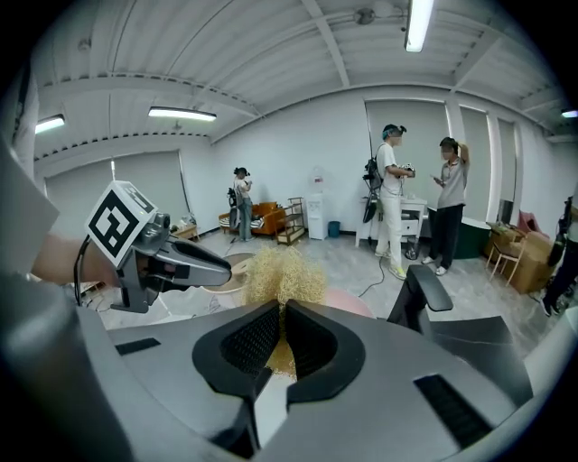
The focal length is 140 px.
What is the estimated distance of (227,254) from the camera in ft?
7.667

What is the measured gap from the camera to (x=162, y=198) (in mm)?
2533

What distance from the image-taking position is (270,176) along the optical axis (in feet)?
9.129

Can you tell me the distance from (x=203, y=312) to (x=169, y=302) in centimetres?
61.3

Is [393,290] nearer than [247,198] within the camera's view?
Yes

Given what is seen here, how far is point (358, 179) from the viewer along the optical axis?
6.843ft

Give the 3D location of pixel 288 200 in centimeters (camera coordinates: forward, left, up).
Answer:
(279.4, -1.2, 66.4)

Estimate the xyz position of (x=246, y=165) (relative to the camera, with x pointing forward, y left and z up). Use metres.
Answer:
(2.954, 0.983, 1.581)

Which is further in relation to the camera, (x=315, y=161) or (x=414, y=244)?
(x=315, y=161)

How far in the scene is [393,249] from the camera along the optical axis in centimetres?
135.4

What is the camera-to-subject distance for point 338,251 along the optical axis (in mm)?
2008

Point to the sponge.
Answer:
(282, 276)

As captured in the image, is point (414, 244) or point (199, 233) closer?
point (414, 244)

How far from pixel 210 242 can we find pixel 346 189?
3.108 m

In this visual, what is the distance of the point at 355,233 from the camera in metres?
2.416

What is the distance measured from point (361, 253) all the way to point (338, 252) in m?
0.349

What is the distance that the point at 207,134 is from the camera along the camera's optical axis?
2.860 m

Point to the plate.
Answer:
[351, 305]

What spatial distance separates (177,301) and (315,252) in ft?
6.556
